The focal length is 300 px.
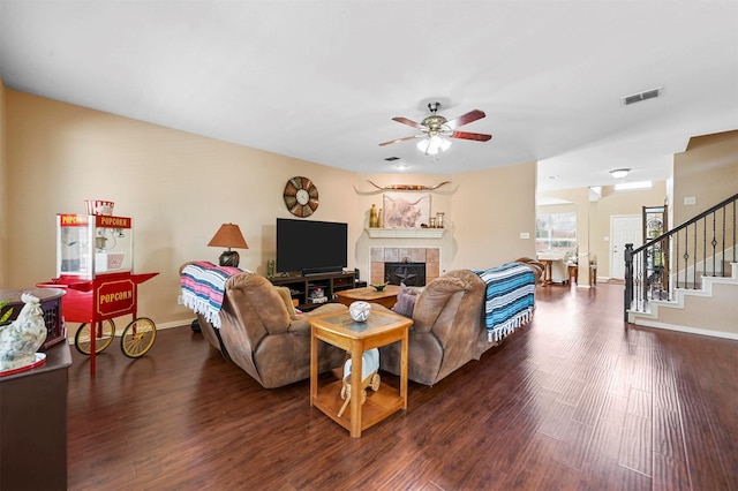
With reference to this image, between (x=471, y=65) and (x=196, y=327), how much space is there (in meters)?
4.23

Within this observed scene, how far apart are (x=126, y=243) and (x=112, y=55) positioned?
5.48ft

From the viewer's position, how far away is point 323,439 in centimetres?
178

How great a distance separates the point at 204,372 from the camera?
8.77ft

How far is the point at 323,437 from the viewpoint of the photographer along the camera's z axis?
1.80 m

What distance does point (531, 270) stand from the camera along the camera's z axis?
3123 millimetres

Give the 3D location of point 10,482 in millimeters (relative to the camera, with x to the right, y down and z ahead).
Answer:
(-1230, 814, 1035)

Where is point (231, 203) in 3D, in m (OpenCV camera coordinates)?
(-2.08, -0.64, 4.55)

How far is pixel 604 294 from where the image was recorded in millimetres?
6863

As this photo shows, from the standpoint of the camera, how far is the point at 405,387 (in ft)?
6.96

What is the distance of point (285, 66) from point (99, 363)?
10.4 ft

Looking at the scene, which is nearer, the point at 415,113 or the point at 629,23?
the point at 629,23

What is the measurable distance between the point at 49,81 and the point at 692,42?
5368mm

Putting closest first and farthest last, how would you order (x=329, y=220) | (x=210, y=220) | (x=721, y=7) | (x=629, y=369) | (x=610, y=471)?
(x=610, y=471)
(x=721, y=7)
(x=629, y=369)
(x=210, y=220)
(x=329, y=220)

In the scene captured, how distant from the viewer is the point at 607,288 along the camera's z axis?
7691 millimetres

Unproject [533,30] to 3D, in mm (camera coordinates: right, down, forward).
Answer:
(1130, -1479, 2072)

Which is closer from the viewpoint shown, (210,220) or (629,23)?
(629,23)

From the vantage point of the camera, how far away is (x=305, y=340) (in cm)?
236

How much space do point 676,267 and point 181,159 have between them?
25.0ft

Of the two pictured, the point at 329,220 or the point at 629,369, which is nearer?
the point at 629,369

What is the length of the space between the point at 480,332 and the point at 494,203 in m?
3.88

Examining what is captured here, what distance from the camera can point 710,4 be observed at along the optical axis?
184 centimetres

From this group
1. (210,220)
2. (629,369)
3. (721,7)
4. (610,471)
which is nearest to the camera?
(610,471)
